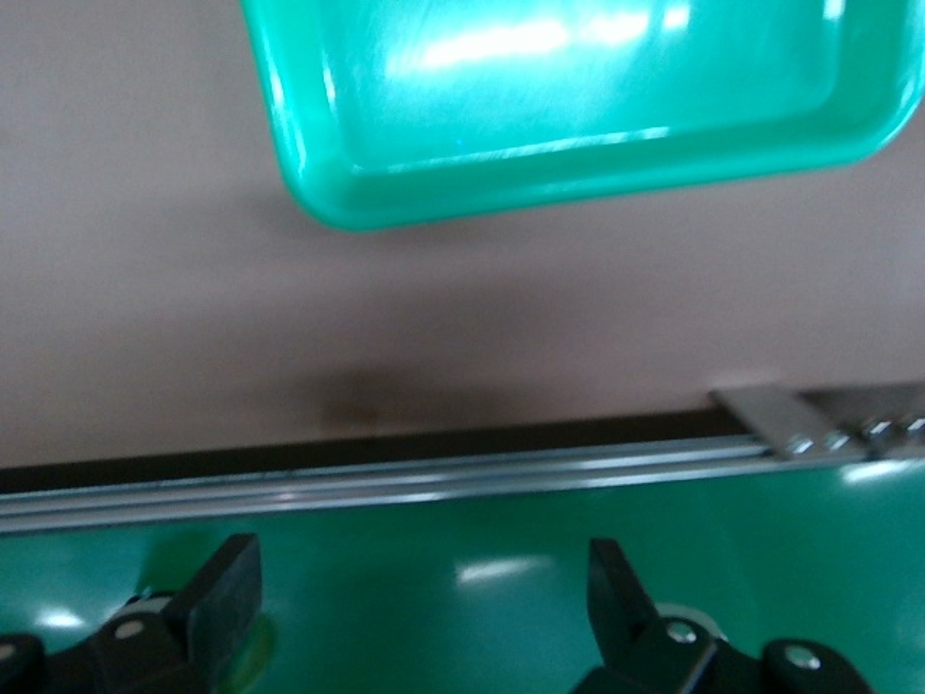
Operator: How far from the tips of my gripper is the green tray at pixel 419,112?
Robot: about 17.9 cm
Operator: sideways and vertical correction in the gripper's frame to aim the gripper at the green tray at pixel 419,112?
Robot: left 0.8 cm; up 15.2 cm
